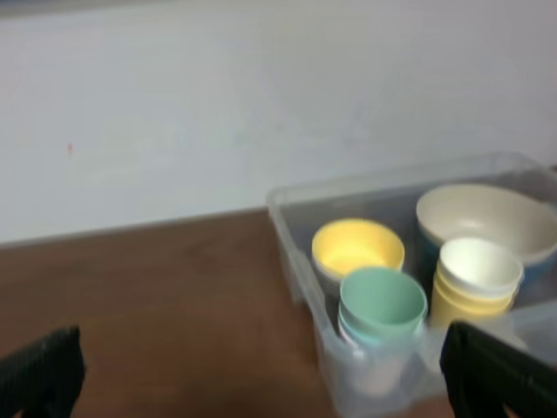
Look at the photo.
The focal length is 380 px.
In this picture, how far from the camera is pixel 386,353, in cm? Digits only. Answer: 30.4
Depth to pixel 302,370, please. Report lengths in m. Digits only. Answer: 0.433
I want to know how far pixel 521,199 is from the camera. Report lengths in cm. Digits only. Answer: 51.7
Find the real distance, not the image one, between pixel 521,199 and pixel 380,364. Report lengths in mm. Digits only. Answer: 336
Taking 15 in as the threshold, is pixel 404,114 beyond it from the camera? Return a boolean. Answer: true
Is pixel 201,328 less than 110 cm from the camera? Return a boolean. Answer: true
